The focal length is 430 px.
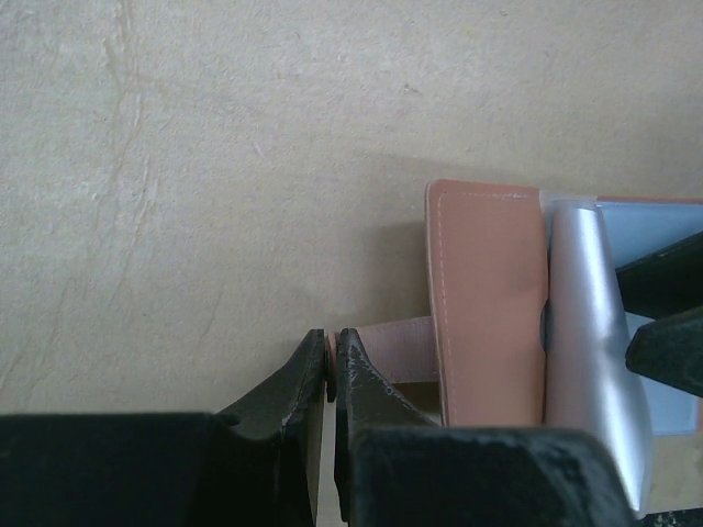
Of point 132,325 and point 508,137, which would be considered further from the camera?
point 508,137

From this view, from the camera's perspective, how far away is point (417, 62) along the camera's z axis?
6.33 inches

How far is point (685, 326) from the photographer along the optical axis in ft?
0.34

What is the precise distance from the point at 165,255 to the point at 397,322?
85mm

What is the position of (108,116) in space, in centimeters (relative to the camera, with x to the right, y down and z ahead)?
(-8.1, -4.9, 13.8)

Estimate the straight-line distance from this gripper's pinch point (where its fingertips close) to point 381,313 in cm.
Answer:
2.6

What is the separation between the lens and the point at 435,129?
16.5cm

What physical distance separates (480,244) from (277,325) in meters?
0.08

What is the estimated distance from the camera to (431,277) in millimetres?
133

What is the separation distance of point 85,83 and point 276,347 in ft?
0.35

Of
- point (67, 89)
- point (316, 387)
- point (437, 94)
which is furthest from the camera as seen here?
point (437, 94)

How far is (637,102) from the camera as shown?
18.5 centimetres

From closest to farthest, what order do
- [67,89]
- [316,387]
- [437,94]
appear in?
[316,387] → [67,89] → [437,94]

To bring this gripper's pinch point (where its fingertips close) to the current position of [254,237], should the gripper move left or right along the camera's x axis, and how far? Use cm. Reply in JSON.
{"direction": "left", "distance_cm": 2.8}

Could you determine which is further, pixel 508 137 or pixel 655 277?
pixel 508 137

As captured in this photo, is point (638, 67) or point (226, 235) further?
point (638, 67)

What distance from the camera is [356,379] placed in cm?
9.6

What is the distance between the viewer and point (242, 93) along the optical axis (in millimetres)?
147

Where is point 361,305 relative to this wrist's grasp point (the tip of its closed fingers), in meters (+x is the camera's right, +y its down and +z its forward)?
(0.010, -0.010, 0.015)

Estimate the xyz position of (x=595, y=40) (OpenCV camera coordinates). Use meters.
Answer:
(0.100, -0.096, 0.177)

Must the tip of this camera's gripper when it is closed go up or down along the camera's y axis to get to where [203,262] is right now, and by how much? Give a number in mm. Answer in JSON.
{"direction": "up", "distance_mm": 26}

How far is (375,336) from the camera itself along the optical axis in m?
0.16

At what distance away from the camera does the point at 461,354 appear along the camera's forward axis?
0.13 meters

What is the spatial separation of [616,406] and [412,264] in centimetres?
8.2

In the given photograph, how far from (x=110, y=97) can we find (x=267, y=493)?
0.455 ft

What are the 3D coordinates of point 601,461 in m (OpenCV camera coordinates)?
(0.018, 0.014, 0.031)

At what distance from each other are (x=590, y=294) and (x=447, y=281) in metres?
0.05
